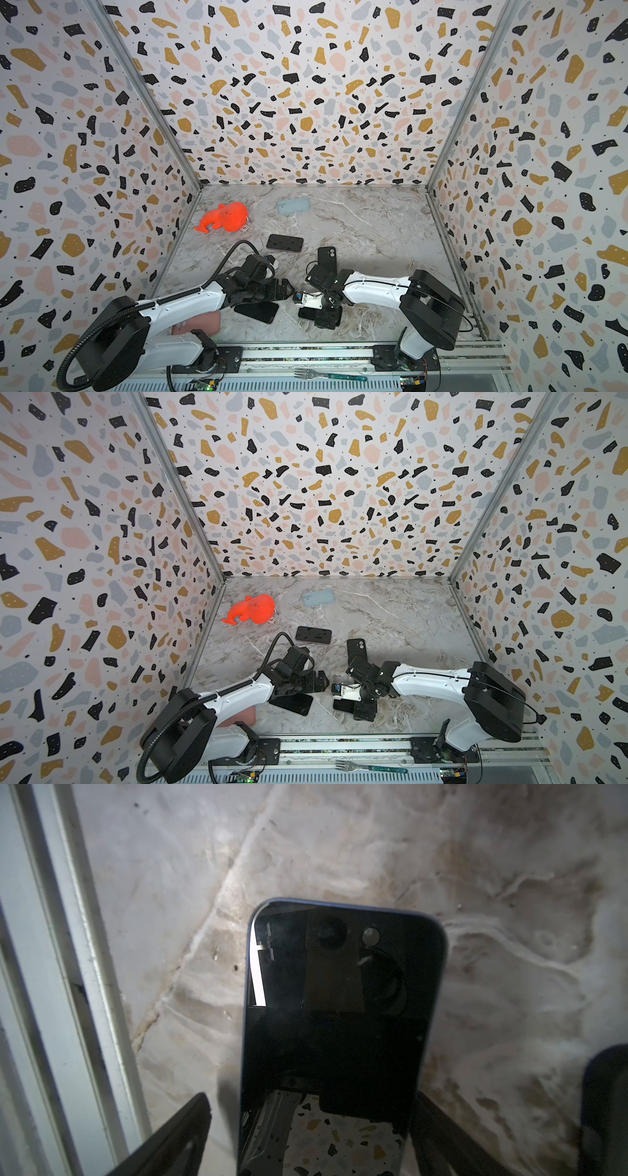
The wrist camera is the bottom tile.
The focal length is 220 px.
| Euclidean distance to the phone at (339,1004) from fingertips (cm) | 4.4 |
